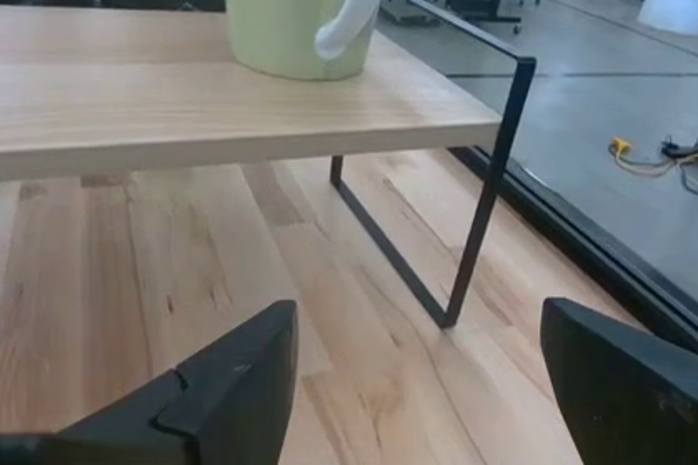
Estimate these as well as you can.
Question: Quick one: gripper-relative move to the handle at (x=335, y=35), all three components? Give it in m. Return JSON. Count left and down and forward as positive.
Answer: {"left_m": 0.026, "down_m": -0.049, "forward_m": 0.179}

